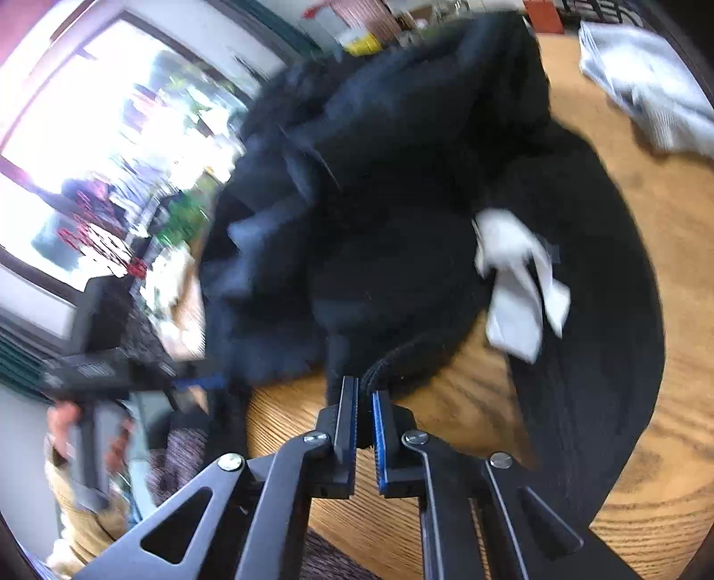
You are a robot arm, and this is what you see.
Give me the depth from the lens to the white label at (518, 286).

approximately 128 millimeters

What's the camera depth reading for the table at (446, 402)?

approximately 139 millimeters

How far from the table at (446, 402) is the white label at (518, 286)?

approximately 74 millimeters

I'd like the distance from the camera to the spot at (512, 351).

approximately 126 millimeters

